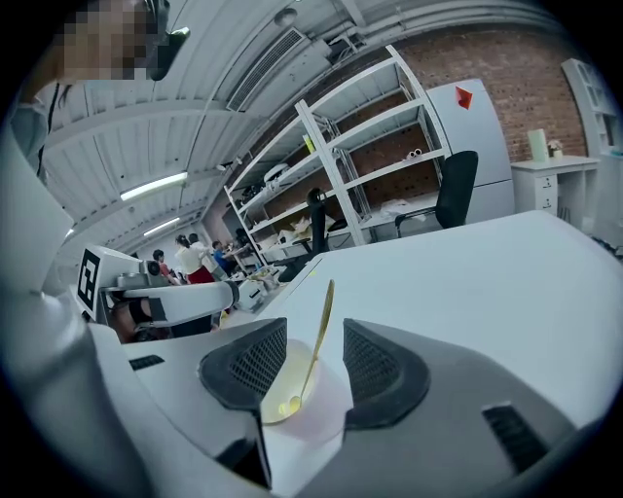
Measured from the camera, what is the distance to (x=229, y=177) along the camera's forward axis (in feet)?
10.73

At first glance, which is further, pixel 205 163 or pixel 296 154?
pixel 205 163

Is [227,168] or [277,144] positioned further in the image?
[227,168]

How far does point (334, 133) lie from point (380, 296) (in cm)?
209.5

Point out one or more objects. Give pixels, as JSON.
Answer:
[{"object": "gold spoon", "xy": [324, 320]}, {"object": "cup", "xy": [314, 415]}]

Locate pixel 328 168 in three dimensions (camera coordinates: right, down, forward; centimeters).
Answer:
(15.4, -78.0, 133.6)

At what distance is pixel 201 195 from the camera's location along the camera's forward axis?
13.376 feet

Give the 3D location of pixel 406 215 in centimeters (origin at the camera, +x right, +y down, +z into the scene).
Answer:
(73.1, -25.4, 102.1)

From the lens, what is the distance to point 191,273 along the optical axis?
6.258 feet

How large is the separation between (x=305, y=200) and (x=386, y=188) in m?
1.32

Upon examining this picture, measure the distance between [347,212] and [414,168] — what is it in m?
1.02

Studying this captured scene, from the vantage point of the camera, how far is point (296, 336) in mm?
265

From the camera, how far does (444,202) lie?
0.73 meters

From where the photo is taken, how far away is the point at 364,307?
0.26 m

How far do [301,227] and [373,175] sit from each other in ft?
3.56

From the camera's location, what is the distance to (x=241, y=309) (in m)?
2.37

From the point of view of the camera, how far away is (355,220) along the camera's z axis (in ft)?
4.81

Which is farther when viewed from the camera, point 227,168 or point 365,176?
point 227,168
